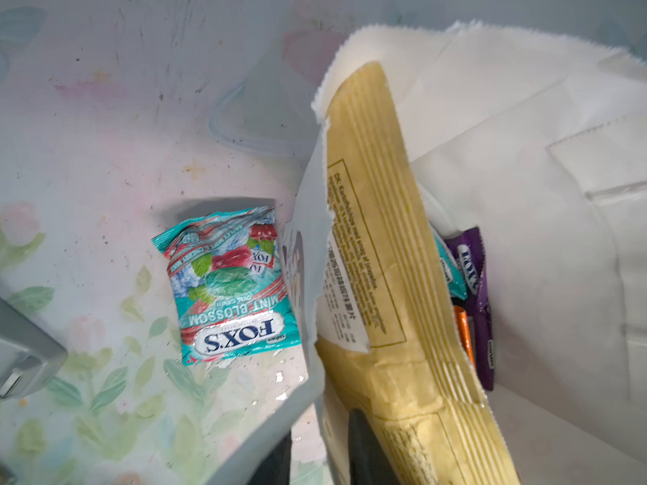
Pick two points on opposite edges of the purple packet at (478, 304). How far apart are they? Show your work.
Actual size ≈ 12.6 cm
Opposite edges: (461, 233), (494, 367)
Size in pixels = √((494 − 461)² + (367 − 233)²) = 138 px
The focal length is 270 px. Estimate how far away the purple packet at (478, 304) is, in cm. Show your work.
Depth = focal length × actual size / size in pixels = 270 × 12.6 / 138 = 24.7 cm
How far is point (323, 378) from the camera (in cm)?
7.9
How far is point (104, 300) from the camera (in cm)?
31.7
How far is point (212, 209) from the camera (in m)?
0.331
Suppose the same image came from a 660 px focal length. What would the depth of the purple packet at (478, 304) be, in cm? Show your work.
Depth = focal length × actual size / size in pixels = 660 × 12.6 / 138 = 60.3 cm
